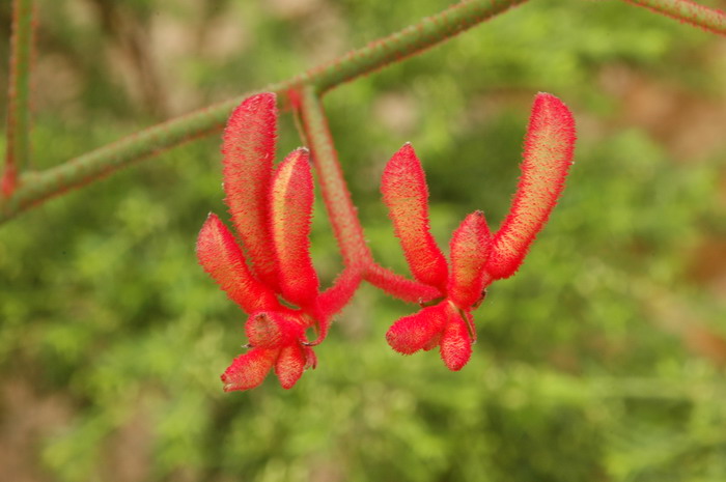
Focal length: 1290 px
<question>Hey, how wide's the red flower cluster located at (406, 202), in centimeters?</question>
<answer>5.1 centimeters</answer>
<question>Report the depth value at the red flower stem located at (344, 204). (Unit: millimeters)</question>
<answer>210 millimeters</answer>
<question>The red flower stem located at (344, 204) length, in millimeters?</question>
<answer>38 millimeters</answer>
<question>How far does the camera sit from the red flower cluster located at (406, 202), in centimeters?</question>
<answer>18.7 centimeters</answer>
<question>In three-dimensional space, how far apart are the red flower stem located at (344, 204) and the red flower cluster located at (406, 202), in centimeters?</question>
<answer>2.5 centimeters</answer>
